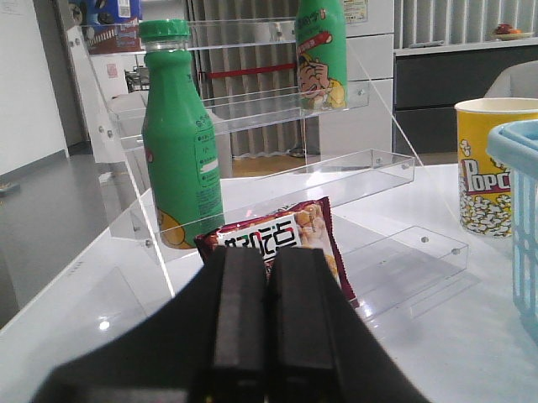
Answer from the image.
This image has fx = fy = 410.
Does the green bottle measure less than 20 centimetres from side to side? Yes or no?
Yes.

Distance of the green bottle from the lens?
36.4 centimetres.

Please, the length of the green bottle?
19.9 centimetres.

Work out whether the maroon-edged cracker bag or the yellow popcorn cup is the more distant one.
The yellow popcorn cup.

